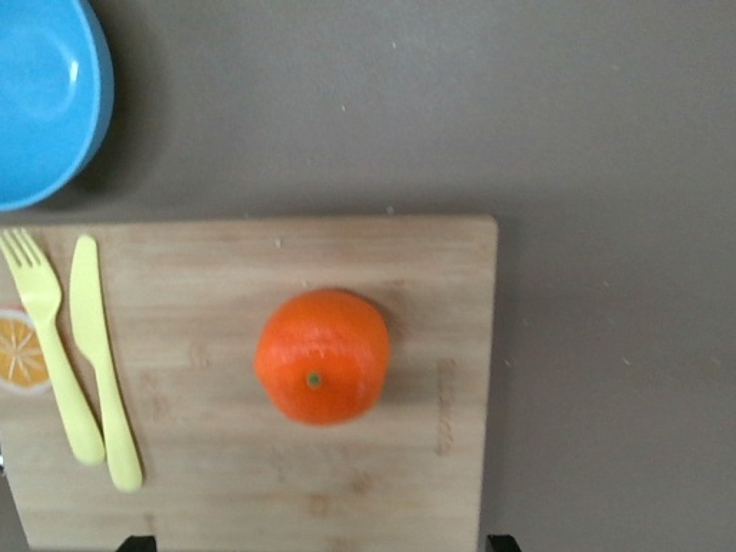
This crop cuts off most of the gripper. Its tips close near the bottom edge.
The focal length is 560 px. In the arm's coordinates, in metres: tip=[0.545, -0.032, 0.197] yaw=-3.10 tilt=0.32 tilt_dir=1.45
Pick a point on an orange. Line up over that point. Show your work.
Orange: pixel (322, 345)
Where the gripper would land: (350, 358)
Error right in the image ≈ -0.014 m
Error up in the image ≈ 0.008 m
Image right, in the arm's axes = (cos(yaw), sin(yaw)) = (cos(-3.10), sin(-3.10)) = (-0.999, -0.042)
Image up, in the arm's axes = (-sin(yaw), cos(yaw)) = (0.042, -0.999)
Move = error right × image right + error up × image up = -0.014 × (-0.999, -0.042) + 0.008 × (0.042, -0.999) = (0.014, -0.007) m
Target = tip + move = (0.545, -0.032) + (0.014, -0.007) = (0.559, -0.039) m
Distance to move = √(0.014² + (-0.007)²) = 0.016 m
Lined up before moving (within 0.02 m)? 0.016 < 0.02, so yes
